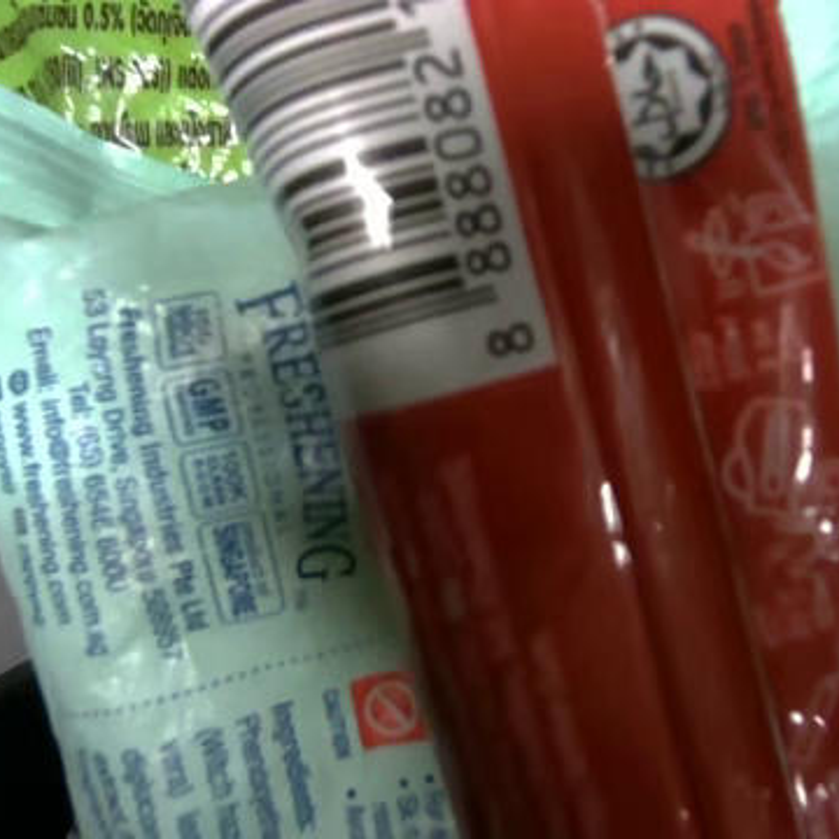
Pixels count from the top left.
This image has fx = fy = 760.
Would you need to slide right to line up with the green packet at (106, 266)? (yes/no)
No.
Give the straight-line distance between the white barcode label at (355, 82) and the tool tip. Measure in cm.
Approx. 7.3 centimeters.
